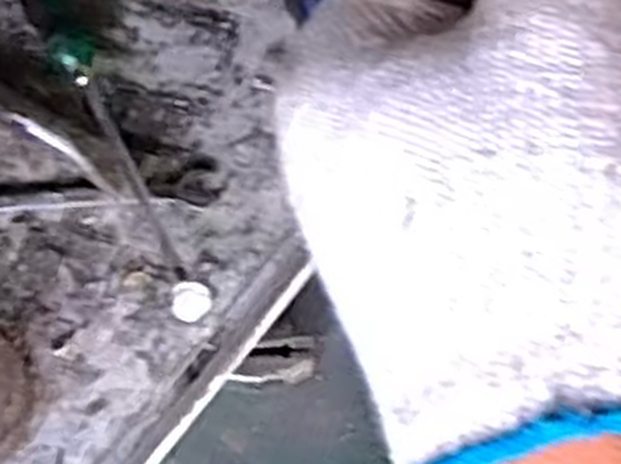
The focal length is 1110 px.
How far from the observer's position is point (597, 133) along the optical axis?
0.184 m

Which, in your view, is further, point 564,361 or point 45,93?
point 45,93

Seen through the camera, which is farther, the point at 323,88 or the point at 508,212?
the point at 323,88

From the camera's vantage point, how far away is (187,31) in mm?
675

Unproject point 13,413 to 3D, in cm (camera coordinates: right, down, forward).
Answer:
(-14.8, 9.1, 54.9)

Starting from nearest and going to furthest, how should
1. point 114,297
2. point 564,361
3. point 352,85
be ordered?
point 564,361 → point 352,85 → point 114,297

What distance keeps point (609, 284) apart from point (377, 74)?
0.184ft

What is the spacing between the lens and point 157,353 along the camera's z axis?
589 mm

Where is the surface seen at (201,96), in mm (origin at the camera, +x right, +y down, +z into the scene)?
(-64, -81, 656)

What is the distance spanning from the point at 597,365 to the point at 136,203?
0.465 m

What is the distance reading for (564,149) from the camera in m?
0.183

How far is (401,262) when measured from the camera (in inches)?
7.56

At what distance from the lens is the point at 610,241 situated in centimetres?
18.0

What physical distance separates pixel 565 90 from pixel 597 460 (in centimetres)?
6.0

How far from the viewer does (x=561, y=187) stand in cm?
18.2

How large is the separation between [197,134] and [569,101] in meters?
0.474

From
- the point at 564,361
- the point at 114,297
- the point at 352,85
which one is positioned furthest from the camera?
the point at 114,297

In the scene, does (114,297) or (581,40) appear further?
(114,297)

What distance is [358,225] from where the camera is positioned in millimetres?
203

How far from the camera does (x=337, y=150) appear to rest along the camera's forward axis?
0.675 feet

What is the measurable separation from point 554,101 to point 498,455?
0.192ft

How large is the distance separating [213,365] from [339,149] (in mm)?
495

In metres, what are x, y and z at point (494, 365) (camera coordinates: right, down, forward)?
(0.029, 0.022, 0.181)
